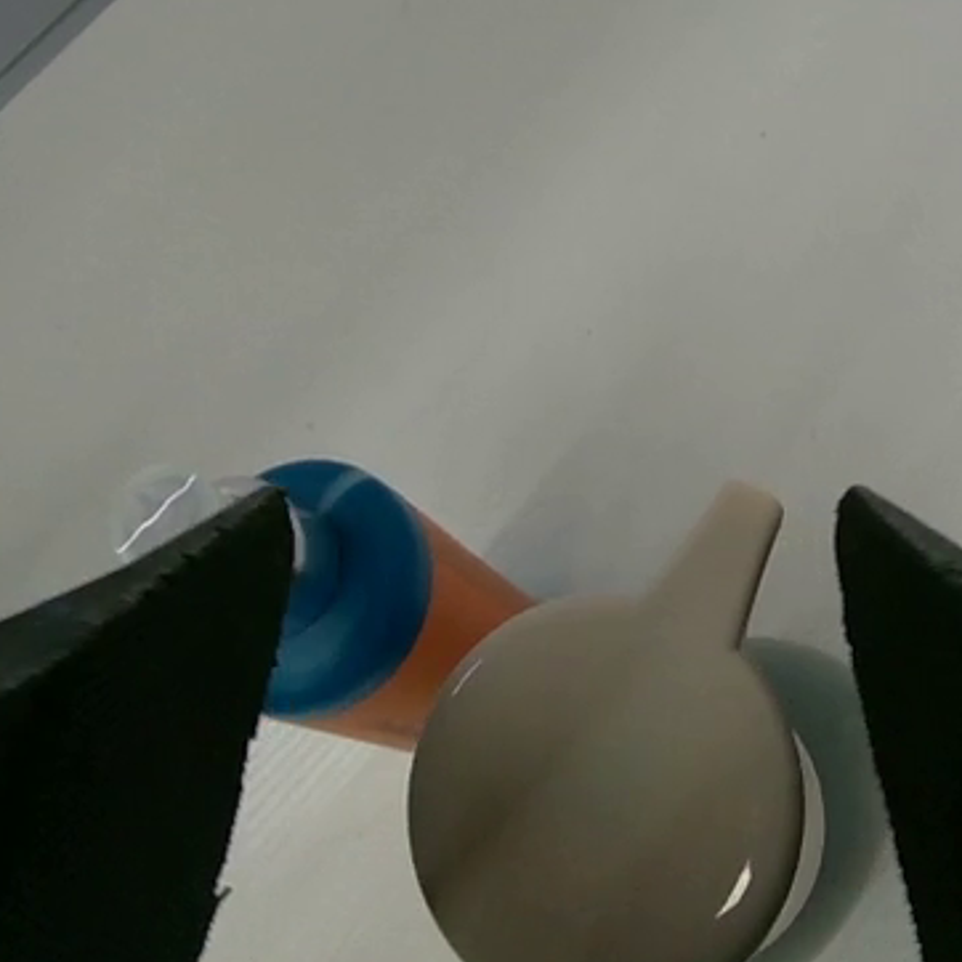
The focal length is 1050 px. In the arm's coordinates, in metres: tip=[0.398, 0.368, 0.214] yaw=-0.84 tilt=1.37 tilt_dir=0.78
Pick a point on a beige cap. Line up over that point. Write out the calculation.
Beige cap: at (607, 811)
Where the gripper would land: (711, 728)
Gap right in the picture ≈ 0.008 m, ignoring height (the point only appears left of the landing spot because of the viewpoint)
Gap up in the picture ≈ -0.041 m
Picture right, in the arm's axes = (cos(yaw), sin(yaw)) = (cos(-0.84), sin(-0.84)) = (0.667, -0.745)
Picture up, in the arm's axes = (-sin(yaw), cos(yaw)) = (0.745, 0.667)
Move = gap right × picture right + gap up × picture up = 0.008 × (0.667, -0.745) + (-0.041) × (0.745, 0.667) = (-0.025, -0.033) m
Goal = tip + move = (0.398, 0.368) + (-0.025, -0.033) = (0.373, 0.335) m
Distance to move = √((-0.025)² + (-0.033)²) = 0.041 m
Lined up to begin with (within 0.02 m)? 0.041 ≥ 0.02, so no
